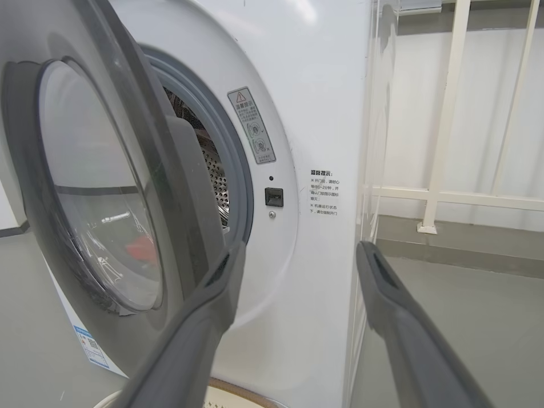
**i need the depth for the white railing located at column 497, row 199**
roughly 100.0 centimeters

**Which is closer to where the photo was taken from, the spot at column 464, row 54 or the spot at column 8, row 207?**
the spot at column 464, row 54

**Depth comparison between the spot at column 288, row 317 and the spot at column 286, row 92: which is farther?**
the spot at column 288, row 317

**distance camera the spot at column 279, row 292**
roughly 34.9 centimeters

